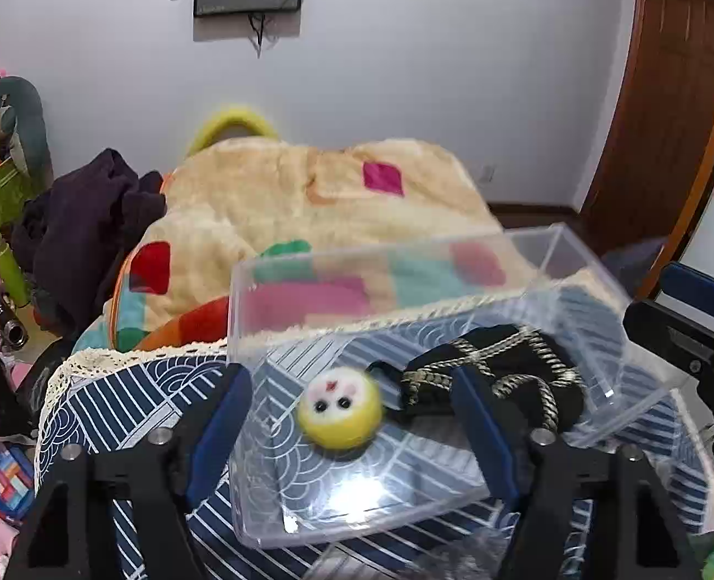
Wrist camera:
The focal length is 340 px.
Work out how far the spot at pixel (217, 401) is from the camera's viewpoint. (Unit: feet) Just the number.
0.3
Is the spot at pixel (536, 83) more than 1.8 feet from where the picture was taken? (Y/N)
Y
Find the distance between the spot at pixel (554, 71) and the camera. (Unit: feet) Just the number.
4.2
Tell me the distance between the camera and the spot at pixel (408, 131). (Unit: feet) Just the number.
4.6
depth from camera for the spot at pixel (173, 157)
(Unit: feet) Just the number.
3.9
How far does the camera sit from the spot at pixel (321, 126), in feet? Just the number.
4.2
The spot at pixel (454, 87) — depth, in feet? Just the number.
4.2
